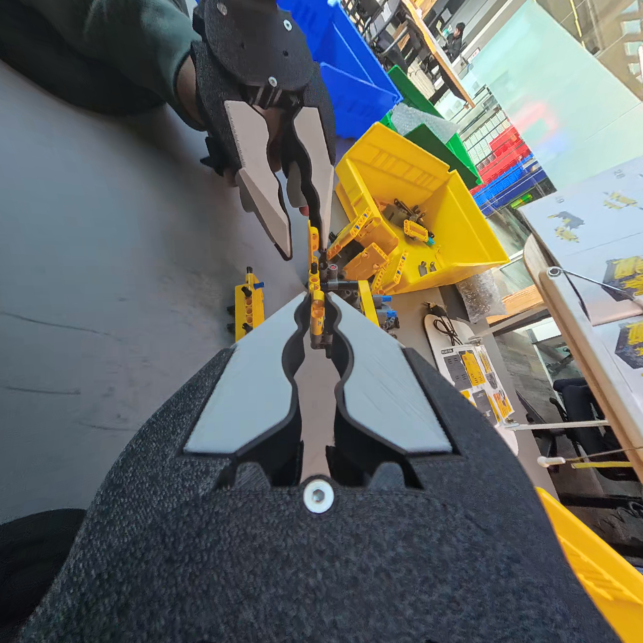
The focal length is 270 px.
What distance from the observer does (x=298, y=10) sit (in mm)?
454

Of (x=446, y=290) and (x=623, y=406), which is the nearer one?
(x=623, y=406)

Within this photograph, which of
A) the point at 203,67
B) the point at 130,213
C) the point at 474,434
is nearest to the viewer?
the point at 474,434

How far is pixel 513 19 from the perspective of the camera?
4.14m

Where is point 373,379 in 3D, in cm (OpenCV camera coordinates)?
(1.6, 1.8, 8.3)

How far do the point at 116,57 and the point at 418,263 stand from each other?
44.8 centimetres

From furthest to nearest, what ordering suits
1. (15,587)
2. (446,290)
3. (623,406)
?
(446,290) → (623,406) → (15,587)

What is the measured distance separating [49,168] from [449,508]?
0.947ft

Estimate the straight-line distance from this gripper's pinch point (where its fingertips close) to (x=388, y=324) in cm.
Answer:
21.4

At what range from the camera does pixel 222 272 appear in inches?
9.38

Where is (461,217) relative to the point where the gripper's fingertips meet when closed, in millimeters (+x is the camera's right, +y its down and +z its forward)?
(278, -191, 382)

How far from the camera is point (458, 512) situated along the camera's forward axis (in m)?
0.05

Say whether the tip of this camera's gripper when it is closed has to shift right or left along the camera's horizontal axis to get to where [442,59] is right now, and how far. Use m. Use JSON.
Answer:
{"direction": "right", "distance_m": 1.084}

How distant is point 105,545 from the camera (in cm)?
4.8

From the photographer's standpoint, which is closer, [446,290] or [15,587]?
[15,587]

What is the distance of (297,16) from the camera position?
462 mm

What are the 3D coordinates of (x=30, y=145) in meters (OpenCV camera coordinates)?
(-0.200, -0.121, 0.185)

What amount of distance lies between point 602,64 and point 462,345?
5336 millimetres

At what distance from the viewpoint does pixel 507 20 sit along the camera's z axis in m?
4.21

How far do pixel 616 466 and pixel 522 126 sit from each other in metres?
4.46

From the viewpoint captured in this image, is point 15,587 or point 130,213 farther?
point 130,213

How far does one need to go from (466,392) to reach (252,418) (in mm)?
403

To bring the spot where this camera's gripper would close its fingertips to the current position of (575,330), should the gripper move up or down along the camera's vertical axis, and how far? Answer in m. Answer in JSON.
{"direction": "down", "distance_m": 0.024}

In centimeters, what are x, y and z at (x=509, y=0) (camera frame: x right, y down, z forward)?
(293.3, -501.6, 421.6)

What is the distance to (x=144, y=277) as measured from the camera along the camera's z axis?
19.6 cm

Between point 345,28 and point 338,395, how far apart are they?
0.71m

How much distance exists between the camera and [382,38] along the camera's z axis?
267.9 cm
